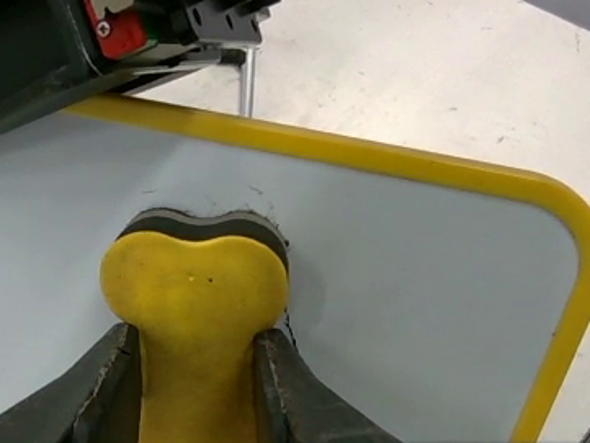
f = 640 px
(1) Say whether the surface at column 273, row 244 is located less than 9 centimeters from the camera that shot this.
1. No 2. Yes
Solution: 1.
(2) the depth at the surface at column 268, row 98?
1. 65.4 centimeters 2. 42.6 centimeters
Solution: 2.
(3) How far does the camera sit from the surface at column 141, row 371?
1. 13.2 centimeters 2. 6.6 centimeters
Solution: 1.
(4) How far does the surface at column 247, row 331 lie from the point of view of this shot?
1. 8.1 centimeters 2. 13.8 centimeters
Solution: 2.
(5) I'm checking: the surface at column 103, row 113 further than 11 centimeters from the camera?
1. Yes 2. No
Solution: 1.
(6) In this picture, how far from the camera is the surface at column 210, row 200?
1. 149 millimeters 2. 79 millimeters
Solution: 1.
